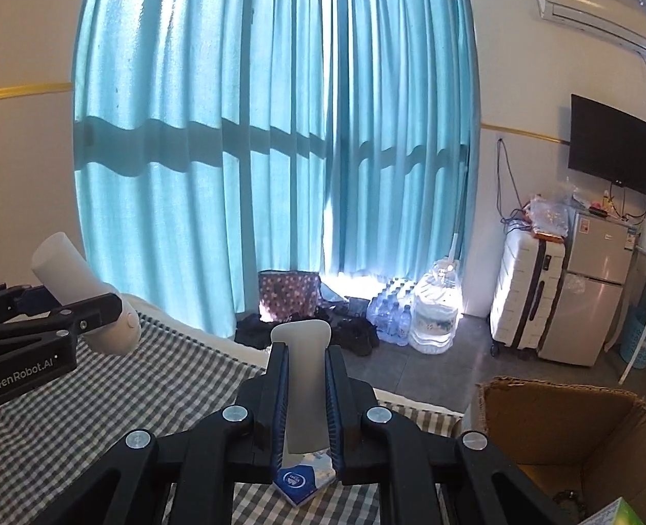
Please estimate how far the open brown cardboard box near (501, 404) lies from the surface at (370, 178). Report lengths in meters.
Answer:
1.85
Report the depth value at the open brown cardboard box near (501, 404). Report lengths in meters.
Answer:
0.26
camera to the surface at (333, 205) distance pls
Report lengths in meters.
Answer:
2.08
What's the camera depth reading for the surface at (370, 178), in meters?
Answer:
1.97
